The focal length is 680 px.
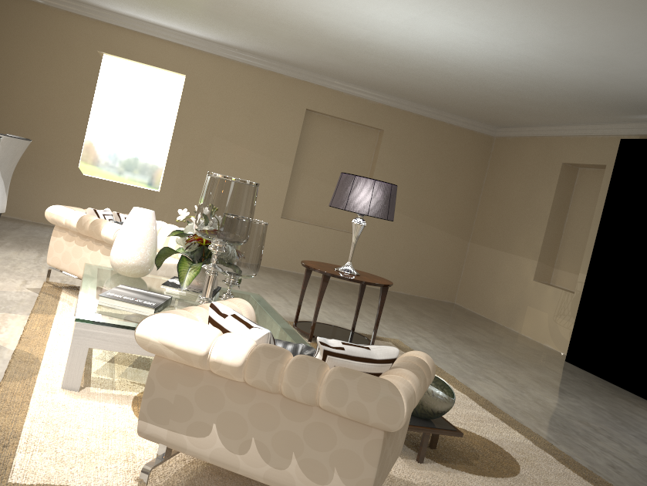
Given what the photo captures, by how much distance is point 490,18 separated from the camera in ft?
14.4

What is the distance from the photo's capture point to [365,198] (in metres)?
4.63

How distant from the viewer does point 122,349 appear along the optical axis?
110 inches

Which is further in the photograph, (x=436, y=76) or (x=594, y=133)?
(x=594, y=133)

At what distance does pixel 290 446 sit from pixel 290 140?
633 cm

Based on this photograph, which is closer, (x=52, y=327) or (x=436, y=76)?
(x=52, y=327)

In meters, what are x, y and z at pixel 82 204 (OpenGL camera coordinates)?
(-2.62, 0.42, -7.44)

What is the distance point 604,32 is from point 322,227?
4660 millimetres

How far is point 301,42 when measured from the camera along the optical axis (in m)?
6.46

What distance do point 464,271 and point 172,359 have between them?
726 cm

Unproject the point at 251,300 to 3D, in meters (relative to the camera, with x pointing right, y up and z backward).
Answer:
(-0.58, -0.47, -5.59)

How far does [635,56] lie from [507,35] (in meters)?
0.83

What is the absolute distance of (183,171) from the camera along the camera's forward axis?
25.3ft

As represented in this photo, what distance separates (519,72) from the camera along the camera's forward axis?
5639 millimetres

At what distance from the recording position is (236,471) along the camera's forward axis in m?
2.03

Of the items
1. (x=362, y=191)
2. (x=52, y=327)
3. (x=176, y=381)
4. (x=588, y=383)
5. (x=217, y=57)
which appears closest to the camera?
(x=176, y=381)

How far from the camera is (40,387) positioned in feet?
8.92

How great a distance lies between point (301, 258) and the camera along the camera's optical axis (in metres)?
8.29

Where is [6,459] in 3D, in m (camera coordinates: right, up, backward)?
(-0.96, -0.65, -2.10)

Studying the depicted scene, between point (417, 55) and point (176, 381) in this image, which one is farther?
point (417, 55)

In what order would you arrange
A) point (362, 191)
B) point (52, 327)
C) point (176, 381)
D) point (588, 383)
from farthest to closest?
1. point (588, 383)
2. point (362, 191)
3. point (52, 327)
4. point (176, 381)

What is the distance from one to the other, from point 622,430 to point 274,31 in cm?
435

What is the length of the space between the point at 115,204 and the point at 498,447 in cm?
544
